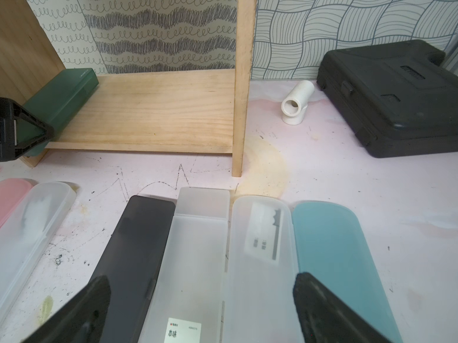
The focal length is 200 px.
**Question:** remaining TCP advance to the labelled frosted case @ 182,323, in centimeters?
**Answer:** 4.5 centimeters in the pointing direction.

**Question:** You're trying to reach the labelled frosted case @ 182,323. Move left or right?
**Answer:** Easy: left.

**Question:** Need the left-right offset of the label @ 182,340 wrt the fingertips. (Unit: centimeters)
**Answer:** My estimate is 1.7 centimeters to the left.

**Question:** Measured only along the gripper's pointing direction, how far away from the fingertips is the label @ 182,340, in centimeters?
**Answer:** Estimated 3.4 centimeters.

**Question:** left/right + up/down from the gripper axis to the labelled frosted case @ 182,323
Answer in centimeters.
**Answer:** Move the gripper 1.8 centimeters to the left and 11.5 centimeters down.

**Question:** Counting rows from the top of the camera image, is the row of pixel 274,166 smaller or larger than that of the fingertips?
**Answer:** The row number is smaller for pixel 274,166.

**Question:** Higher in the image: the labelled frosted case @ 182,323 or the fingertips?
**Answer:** The fingertips are higher in the image.

